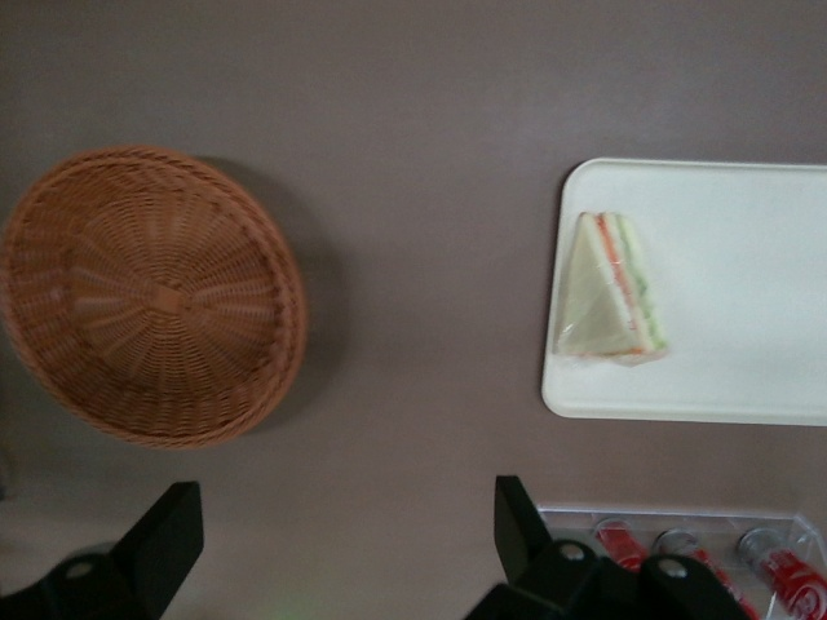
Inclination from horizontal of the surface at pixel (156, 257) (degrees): 2
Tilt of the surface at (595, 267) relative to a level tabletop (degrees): 4
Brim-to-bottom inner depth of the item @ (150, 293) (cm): 4.6
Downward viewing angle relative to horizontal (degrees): 75
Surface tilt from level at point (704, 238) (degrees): 0
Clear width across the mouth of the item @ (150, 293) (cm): 27.1
